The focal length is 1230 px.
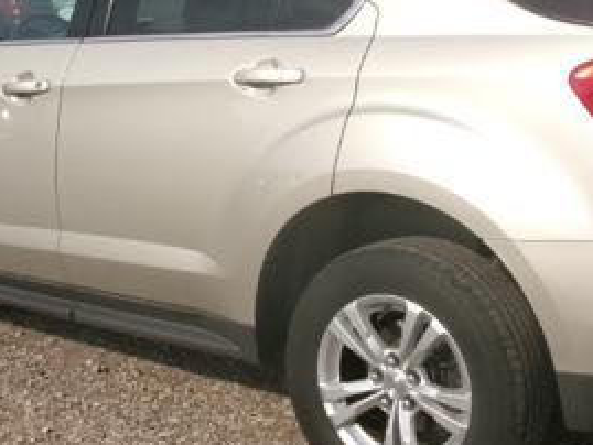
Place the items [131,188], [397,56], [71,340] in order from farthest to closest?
[71,340] > [131,188] > [397,56]

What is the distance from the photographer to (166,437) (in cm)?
400

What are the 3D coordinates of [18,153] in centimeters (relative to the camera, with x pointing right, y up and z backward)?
(-94, 23, -421)

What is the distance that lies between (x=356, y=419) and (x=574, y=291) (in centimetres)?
81

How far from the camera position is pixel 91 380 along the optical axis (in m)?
4.53

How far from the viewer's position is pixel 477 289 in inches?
121

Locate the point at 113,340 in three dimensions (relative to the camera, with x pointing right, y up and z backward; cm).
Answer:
(-73, -47, -498)

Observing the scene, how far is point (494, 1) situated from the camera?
312 cm

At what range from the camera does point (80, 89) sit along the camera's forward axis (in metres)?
3.99

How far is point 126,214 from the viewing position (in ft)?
12.8

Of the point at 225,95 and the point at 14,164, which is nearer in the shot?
the point at 225,95

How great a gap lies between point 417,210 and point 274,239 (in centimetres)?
45

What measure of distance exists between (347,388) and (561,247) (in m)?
0.80

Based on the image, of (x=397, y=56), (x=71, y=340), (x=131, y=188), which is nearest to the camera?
(x=397, y=56)

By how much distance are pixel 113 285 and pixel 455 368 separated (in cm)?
127

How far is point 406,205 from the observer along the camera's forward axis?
3278mm

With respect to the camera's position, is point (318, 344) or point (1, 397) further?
point (1, 397)

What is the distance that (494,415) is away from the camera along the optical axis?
3059 millimetres

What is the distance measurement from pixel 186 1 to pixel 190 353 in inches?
60.2

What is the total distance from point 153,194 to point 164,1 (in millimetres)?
624

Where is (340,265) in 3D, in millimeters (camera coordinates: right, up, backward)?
(120, -117, -3347)

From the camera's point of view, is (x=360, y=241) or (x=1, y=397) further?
(x=1, y=397)

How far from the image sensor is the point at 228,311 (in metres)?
3.70
